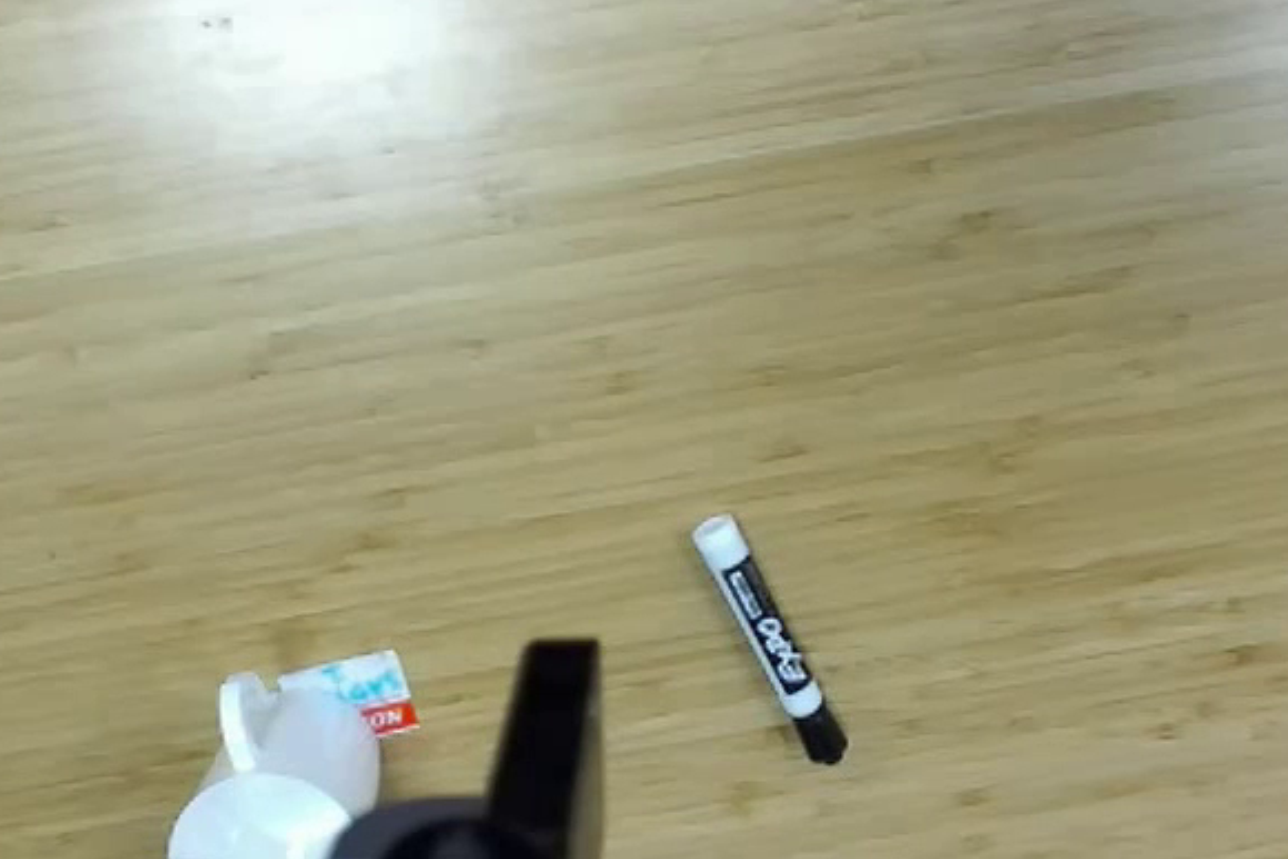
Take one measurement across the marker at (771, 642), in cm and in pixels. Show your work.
Physical size: about 11.8 cm
Edges: (708, 519), (833, 762)
Size in pixels = sqrt((833 - 708)^2 + (762 - 519)^2) = 273 px
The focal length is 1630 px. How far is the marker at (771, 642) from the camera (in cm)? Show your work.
Distance from the camera = focal length * physical size / size in pixels = 1630 * 11.8 / 273 = 70.5 cm
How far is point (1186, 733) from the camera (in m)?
0.720
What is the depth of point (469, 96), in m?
0.605
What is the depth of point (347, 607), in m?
0.671
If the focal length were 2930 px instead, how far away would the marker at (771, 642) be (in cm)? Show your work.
Distance from the camera = focal length * physical size / size in pixels = 2930 * 11.8 / 273 = 126.6 cm
